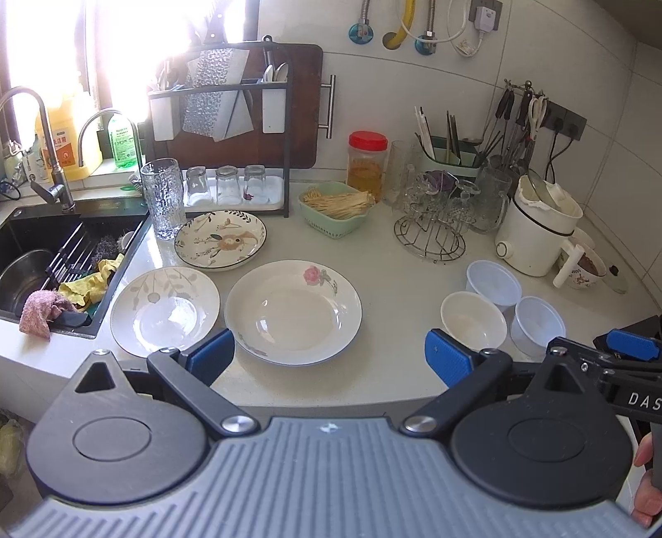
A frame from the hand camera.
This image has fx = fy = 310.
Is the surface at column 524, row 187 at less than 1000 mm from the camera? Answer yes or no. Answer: yes
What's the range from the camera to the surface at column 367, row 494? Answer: 41 mm
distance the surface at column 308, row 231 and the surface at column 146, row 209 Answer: 414 mm
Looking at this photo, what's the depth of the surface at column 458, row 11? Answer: 510 mm
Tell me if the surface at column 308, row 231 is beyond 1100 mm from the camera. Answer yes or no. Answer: no
